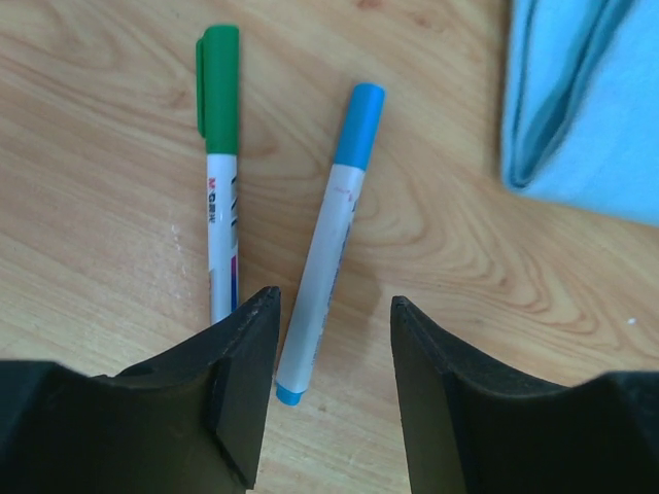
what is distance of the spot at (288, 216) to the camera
153 mm
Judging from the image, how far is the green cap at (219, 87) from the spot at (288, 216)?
50 mm
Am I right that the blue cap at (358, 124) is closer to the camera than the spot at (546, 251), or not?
yes
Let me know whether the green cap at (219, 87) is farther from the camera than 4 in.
yes
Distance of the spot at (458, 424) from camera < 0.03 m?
no
